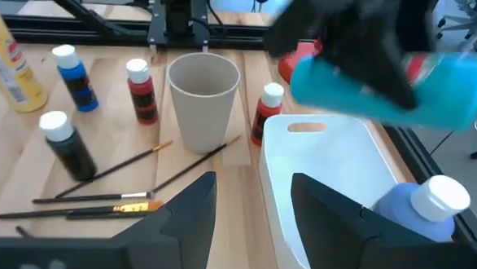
Considering the blue bottle located at <70, 66> and the white cap located at <439, 199>, the object farther from the gripper's fingertips is the blue bottle.
Toward the small red bottle located at <269, 103>, the white cap located at <439, 199> must move in the image in this vertical direction: up.
Sideways direction for the small red bottle located at <269, 103> to reach alignment with the gripper, in image terms: left.
